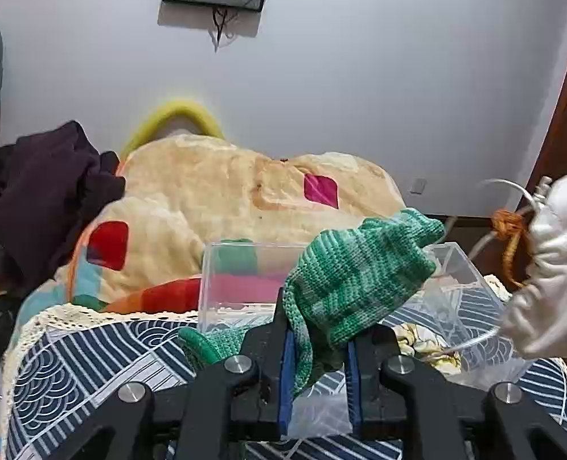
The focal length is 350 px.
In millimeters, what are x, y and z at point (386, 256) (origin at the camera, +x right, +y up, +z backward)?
(30, -8, -98)

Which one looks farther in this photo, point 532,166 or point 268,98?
point 532,166

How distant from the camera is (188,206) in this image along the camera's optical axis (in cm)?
66.2

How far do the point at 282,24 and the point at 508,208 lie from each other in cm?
194.6

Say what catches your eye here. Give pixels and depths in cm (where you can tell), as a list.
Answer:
- clear plastic box [231, 291]
- blue patterned bedspread [94, 369]: 25.6 cm
- peach blanket [220, 204]: 67.7 cm
- pouch [556, 274]: 11.8 cm

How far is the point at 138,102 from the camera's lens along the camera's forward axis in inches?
51.43

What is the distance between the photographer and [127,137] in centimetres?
137.7

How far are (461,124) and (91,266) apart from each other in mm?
1845

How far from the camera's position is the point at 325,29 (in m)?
1.290

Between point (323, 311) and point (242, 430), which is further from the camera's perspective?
point (323, 311)

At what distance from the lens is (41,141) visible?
59.8cm

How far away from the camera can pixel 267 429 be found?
0.240 ft

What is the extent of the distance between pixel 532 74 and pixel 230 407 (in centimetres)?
233.2

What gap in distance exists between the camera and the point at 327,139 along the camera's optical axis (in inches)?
62.27

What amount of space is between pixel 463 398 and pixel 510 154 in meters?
2.337

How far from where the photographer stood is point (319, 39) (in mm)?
1311

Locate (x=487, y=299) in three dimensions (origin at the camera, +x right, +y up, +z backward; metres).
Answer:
(0.185, -0.068, -0.280)
